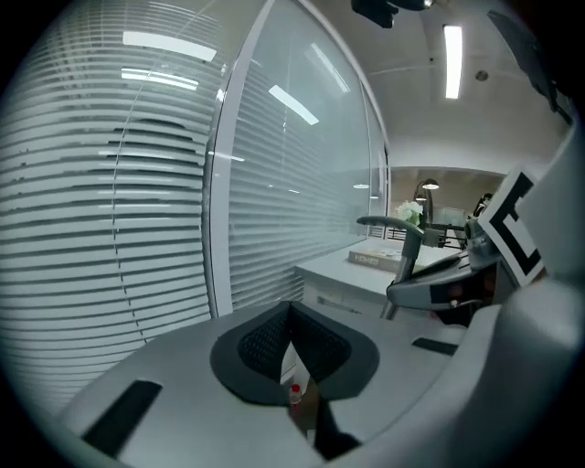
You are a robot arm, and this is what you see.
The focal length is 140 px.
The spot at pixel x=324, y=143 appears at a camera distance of 18.4 inches.
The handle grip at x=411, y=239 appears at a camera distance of 4.9 inches.
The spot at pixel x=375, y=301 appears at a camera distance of 9.5 inches.
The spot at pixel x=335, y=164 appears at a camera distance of 21.3 inches.
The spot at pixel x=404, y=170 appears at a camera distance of 85.9 inches.
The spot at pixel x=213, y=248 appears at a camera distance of 9.0 inches.
